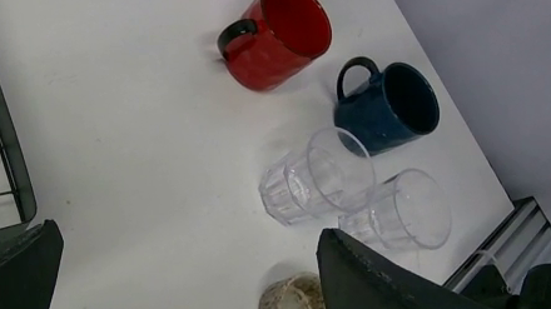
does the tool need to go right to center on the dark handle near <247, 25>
yes
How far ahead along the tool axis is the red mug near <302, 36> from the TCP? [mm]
~381 millimeters
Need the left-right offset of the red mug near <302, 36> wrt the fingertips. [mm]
105 millimeters to the right
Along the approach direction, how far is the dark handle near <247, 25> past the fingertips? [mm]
~327 millimeters
